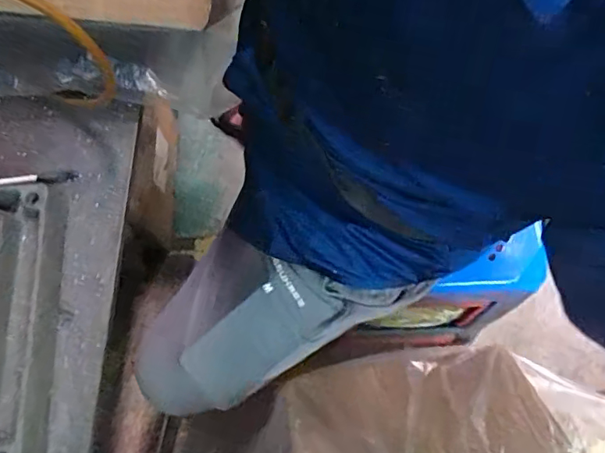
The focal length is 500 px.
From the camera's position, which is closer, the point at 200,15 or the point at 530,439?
the point at 530,439

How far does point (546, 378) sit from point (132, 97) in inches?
22.62

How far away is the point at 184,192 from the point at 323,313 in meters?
0.89

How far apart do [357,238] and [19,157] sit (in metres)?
0.44

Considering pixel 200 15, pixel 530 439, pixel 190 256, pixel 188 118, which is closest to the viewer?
pixel 530 439

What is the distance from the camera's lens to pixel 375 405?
49.6 centimetres

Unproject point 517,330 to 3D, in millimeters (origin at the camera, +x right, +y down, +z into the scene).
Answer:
(515, 243, 1270)

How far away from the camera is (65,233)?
0.58 meters

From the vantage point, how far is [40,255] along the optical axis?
54.8 centimetres

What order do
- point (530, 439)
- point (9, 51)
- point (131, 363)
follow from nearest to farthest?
1. point (530, 439)
2. point (9, 51)
3. point (131, 363)

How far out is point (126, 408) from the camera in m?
0.84

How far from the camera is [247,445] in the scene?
1045mm

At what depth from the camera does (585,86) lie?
18.4cm

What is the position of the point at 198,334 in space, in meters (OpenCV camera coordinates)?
(-0.110, 0.111, 0.534)

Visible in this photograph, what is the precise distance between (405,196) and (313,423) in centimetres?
23.2

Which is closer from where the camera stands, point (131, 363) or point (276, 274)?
point (276, 274)

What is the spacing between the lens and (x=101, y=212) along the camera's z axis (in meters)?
0.60

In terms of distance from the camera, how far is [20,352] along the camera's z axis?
51.3 cm

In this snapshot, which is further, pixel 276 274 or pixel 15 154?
pixel 15 154

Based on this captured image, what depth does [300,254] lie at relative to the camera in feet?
1.70

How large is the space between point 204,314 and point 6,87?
15.26 inches

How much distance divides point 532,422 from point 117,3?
56.9 centimetres

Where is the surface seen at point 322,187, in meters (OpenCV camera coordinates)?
(0.019, -0.042, 0.515)
